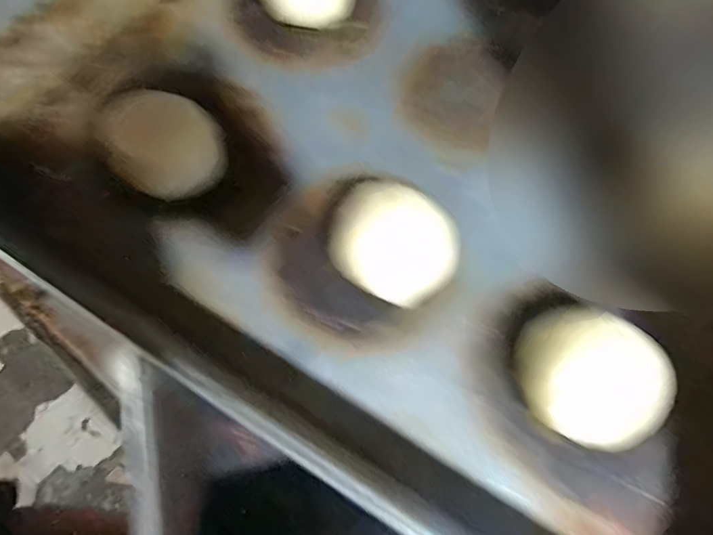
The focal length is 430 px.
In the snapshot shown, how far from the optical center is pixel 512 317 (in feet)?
0.654

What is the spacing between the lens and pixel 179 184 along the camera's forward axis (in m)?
0.216

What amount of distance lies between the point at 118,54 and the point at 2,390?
1534 mm

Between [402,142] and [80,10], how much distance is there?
18.6 cm

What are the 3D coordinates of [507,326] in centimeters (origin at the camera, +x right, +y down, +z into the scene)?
(7.1, 2.8, 19.9)

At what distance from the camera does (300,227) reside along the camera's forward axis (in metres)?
0.216

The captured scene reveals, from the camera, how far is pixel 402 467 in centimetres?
21.7

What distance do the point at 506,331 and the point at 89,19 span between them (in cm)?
27.5

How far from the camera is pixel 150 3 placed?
258 millimetres

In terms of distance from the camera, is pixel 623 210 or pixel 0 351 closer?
pixel 623 210

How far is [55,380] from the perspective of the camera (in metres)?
1.343

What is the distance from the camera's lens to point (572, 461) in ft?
0.610

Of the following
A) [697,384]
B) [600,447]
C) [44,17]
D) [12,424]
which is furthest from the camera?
[12,424]

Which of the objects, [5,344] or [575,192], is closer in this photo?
[575,192]

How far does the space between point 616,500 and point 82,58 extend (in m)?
0.352

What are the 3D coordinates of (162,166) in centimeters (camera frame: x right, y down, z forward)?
(-9.4, -4.9, 20.9)

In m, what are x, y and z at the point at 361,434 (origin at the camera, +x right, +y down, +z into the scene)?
(0.003, 0.086, 0.219)

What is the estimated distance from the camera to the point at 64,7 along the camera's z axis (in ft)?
0.726

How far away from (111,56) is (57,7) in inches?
1.61

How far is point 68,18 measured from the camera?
0.227 m

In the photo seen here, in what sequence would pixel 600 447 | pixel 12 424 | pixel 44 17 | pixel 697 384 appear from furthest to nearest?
pixel 12 424
pixel 44 17
pixel 697 384
pixel 600 447

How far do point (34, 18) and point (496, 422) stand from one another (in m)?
0.294

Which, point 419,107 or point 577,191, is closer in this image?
point 577,191
